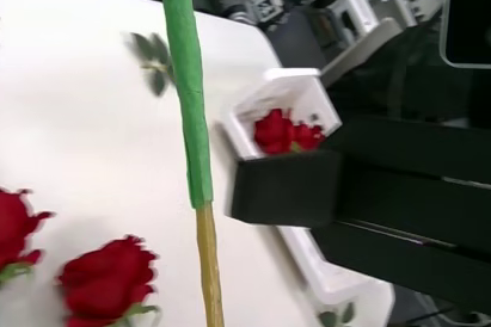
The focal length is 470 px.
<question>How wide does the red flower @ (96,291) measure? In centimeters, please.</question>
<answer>Something like 7.6 centimeters.</answer>
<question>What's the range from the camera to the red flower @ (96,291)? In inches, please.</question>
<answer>14.5 inches.</answer>
